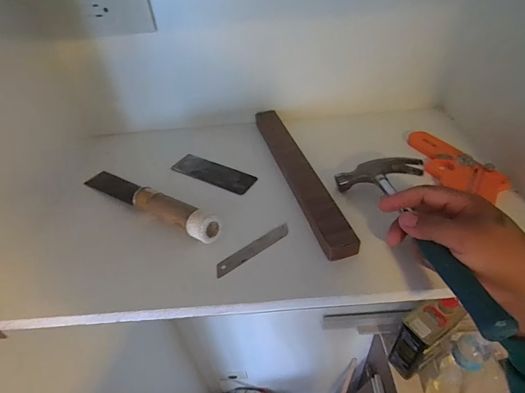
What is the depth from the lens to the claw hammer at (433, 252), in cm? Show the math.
Opposite edges: (358, 164), (518, 327)
Real size parallel to the image plane ≈ 22.8 cm
Size in pixels = √((518 - 358)² + (327 - 164)²) = 228 px
Focal length ≈ 330 px
Depth = focal length × real size / size in pixels = 330 × 22.8 / 228 = 33.0 cm
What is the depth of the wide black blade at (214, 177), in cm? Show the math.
Opposite edges: (179, 160), (251, 186)
Real size parallel to the image plane ≈ 11.3 cm
Size in pixels = √((251 - 179)² + (186 - 160)²) = 77 px
Depth = focal length × real size / size in pixels = 330 × 11.3 / 77 = 48.4 cm
